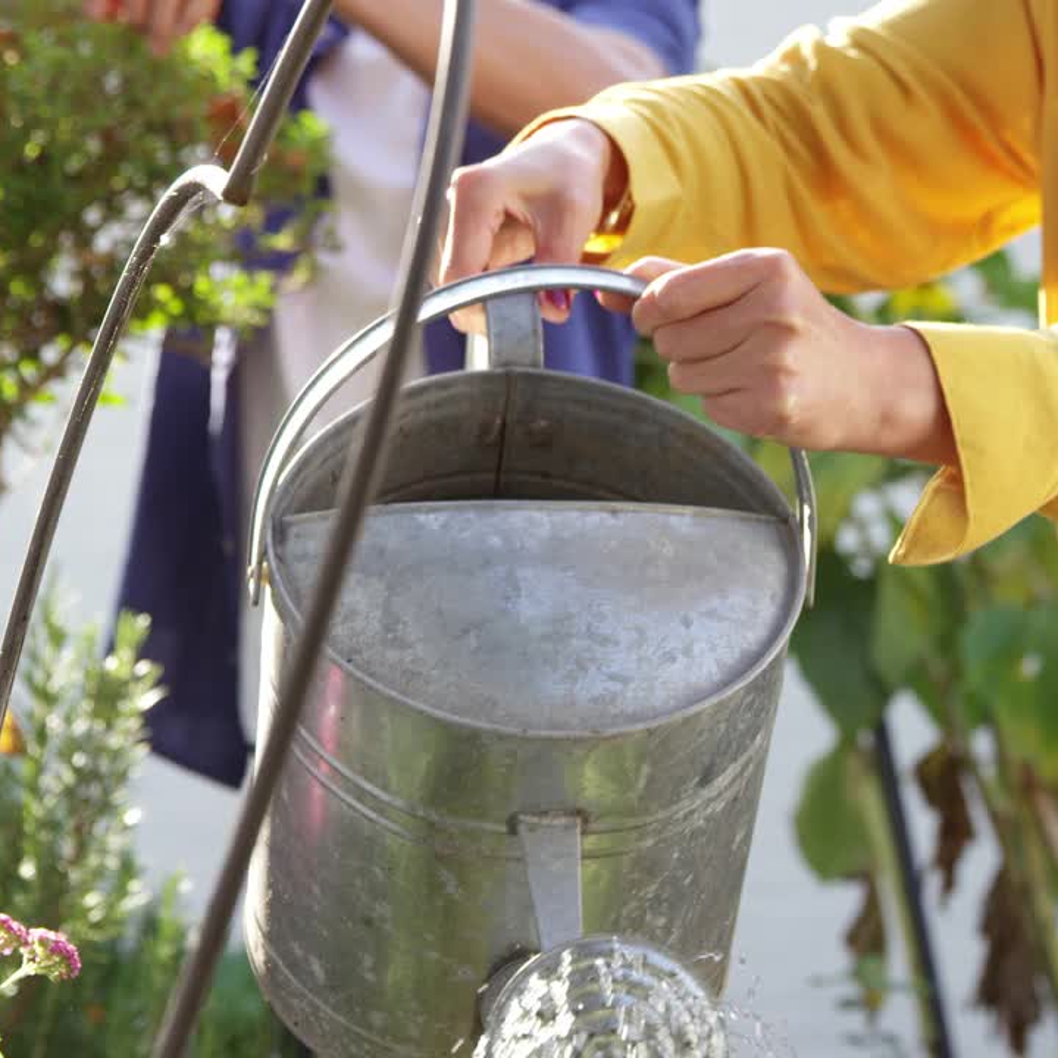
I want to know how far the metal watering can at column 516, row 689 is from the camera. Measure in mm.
The depth of the metal watering can at column 516, row 689 is 1235 mm.
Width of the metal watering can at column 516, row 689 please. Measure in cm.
The metal watering can at column 516, row 689 measures 21.0 cm across.
